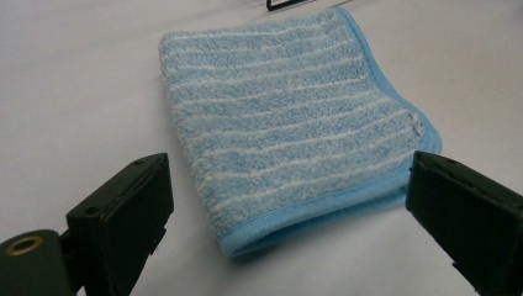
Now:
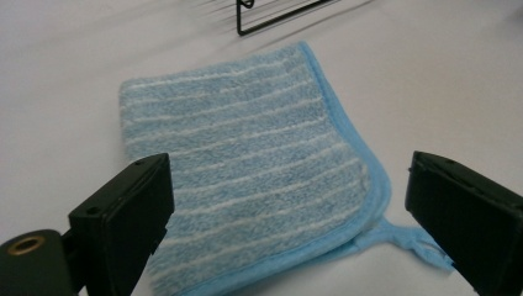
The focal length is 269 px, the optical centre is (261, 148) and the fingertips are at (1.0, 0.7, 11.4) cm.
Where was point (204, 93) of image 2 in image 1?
[246, 48]
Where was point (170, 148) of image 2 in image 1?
[217, 95]
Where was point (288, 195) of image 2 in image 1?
[339, 142]
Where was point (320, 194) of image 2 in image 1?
[372, 140]
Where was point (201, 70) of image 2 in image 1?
[242, 28]
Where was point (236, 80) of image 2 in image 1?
[276, 39]
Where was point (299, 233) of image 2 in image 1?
[357, 173]
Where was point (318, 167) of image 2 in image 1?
[366, 118]
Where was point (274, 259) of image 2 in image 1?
[337, 195]
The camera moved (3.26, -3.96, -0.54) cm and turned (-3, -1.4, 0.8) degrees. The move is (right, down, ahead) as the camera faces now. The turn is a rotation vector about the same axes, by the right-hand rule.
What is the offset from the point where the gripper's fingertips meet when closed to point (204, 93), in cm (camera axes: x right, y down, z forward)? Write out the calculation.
Match in image 1: (246, 48)
Lens distortion: small
With the camera's turn undone = (246, 48) rotated by (3, 1.4, -0.8) degrees = (251, 32)
Disparity in y = 32 - 93 = -61 px
Pixels from centre = 32 - 148 = -116 px
Depth = (focal length × move down - pixels from centre × move ahead) / disparity = (269 × (-3.96) - (-116) × (-0.54)) / (-61) = (-1065.24 - 62.64) / (-61) = -1127.88 / (-61) = 18.5 cm
Right of the camera = (x - centre x) × depth / focal length = (204 - 261) × 18.5 / 269 = -3.9 cm
Down from the camera = (y - centre y) × depth / focal length = (93 - 148) × 18.5 / 269 = -3.8 cm
Offset = (right, down, depth) - fingertips = (-3.9, -3.8, 18.5) - (1.0, 0.7, 11.4) = (-4.9, -4.5, 7.1) cm
Between the fingers? no
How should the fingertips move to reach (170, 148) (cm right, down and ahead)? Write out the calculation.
Match in image 1: (217, 95)
Lens distortion: small
With the camera's turn undone = (217, 95) rotated by (3, 1.4, -0.8) degrees = (222, 81)
Disparity in y = 81 - 148 = -67 px
Pixels from centre = 81 - 148 = -67 px
Depth = (focal length × move down - pixels from centre × move ahead) / disparity = (269 × (-3.96) - (-67) × (-0.54)) / (-67) = (-1065.24 - 36.18) / (-67) = -1101.42 / (-67) = 16.4 cm
Right of the camera = (x - centre x) × depth / focal length = (170 - 261) × 16.4 / 269 = -5.5 cm
Down from the camera = (y - centre y) × depth / focal length = (148 - 148) × 16.4 / 269 = 0.0 cm
Offset = (right, down, depth) - fingertips = (-5.5, 0.0, 16.4) - (1.0, 0.7, 11.4) = (-6.5, -0.7, 5.0) cm
Between the fingers? no
